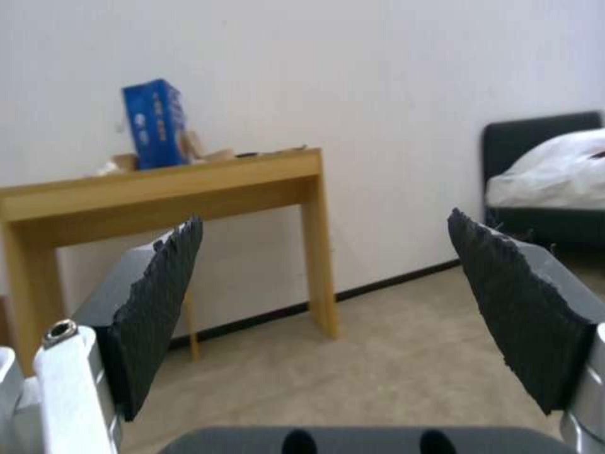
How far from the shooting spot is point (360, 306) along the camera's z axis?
6.425ft

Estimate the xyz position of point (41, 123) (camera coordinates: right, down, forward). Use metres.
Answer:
(-1.370, -0.397, 1.588)

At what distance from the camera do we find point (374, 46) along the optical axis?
2102 millimetres

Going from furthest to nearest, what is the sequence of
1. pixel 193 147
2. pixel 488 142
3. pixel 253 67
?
pixel 488 142, pixel 253 67, pixel 193 147

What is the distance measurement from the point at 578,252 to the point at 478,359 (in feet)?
4.17

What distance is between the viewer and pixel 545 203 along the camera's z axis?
2049mm

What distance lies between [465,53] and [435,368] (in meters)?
1.90

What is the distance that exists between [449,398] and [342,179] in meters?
1.23

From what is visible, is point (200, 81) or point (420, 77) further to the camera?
point (420, 77)

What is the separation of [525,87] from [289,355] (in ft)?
8.27

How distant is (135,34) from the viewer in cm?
168.8

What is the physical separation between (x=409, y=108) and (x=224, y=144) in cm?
131.6

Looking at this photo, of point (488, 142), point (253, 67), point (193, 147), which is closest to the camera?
point (193, 147)

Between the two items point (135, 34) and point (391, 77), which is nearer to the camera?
point (135, 34)

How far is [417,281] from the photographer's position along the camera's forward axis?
2228mm

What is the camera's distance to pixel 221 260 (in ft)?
6.14

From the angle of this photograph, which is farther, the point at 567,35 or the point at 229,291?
the point at 567,35

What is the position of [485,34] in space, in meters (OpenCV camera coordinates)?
(1.404, -1.114, 2.375)

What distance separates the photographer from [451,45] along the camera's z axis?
2.29 metres

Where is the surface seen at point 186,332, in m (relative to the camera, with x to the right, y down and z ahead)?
(-0.697, 0.473, 1.803)

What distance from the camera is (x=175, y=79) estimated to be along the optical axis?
1755 millimetres

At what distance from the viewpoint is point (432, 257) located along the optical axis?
90.96 inches

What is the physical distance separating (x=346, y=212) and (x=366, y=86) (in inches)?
26.06
